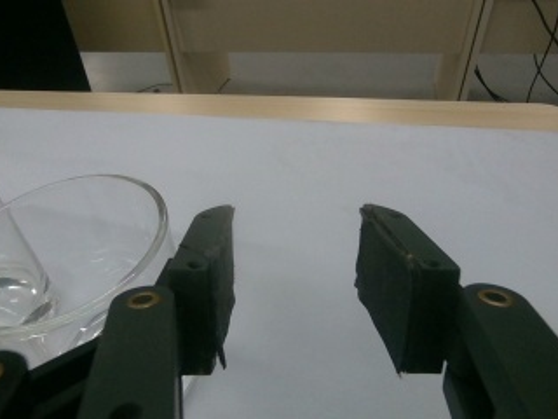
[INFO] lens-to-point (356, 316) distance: 0.6 ft.
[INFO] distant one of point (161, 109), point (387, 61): Point (387, 61).
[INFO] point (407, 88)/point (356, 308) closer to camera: Point (356, 308).
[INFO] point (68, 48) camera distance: 4.3 ft.
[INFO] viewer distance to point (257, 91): 6.9 ft.
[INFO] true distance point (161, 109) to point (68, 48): 3.8 ft.
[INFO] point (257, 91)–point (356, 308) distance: 6.7 ft.
